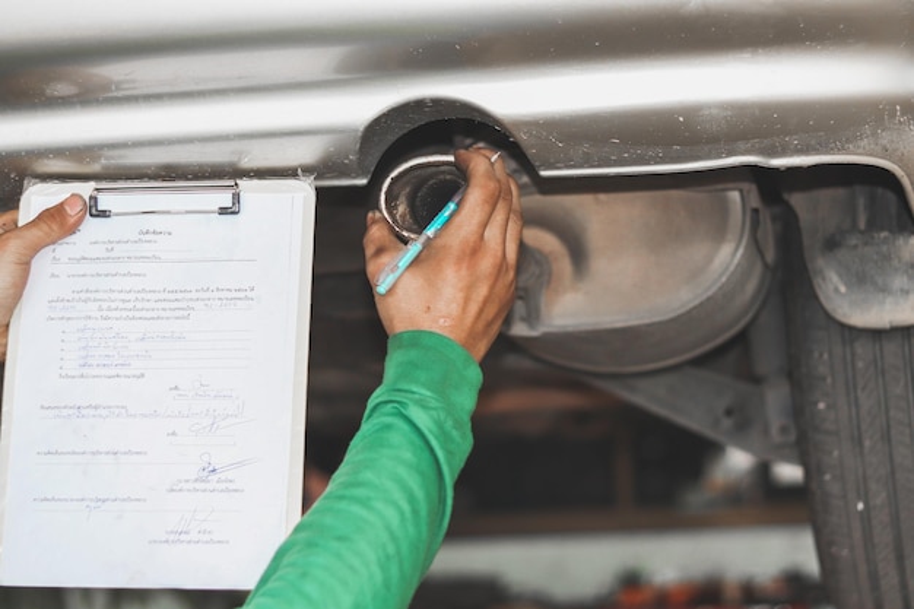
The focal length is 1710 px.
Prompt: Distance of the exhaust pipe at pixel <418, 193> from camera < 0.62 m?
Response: No.

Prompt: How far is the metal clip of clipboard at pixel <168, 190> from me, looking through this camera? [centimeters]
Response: 131.2 cm.

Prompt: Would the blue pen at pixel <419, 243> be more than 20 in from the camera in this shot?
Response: Yes.

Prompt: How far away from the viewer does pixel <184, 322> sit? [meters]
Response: 1.279 m.

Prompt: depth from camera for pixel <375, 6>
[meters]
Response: 1.237 m.

